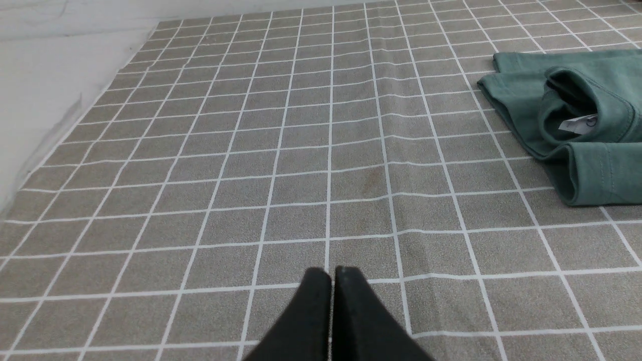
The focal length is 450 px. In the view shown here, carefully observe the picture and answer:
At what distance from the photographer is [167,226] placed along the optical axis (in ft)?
1.131

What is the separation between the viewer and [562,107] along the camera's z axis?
34.5 cm

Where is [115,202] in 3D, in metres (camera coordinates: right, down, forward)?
(-0.172, 0.014, 0.375)

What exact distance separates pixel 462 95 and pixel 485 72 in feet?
0.181

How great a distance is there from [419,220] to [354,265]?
0.060 metres

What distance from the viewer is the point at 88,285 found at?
306 mm

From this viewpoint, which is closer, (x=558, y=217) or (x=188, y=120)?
(x=558, y=217)

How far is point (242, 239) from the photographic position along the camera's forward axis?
32.5cm

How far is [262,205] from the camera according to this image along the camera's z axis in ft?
1.157

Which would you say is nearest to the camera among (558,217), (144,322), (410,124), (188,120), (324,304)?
(324,304)

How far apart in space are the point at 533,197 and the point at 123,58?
22.01 inches

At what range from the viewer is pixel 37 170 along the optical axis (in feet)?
1.393

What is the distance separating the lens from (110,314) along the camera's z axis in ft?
0.937

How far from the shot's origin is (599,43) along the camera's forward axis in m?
0.511

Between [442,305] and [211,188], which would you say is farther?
[211,188]

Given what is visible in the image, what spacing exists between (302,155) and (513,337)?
224 mm

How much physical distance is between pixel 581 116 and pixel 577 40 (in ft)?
0.781

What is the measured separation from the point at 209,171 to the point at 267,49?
26.6 centimetres

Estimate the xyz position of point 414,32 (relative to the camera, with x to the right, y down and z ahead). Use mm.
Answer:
(118, -200, 592)

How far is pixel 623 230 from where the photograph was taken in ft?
0.963

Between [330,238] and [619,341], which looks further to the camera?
[330,238]

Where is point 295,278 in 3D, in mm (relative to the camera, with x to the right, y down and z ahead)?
(-18, 59, 291)

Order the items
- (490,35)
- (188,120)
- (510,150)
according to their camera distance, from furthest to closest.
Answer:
(490,35)
(188,120)
(510,150)
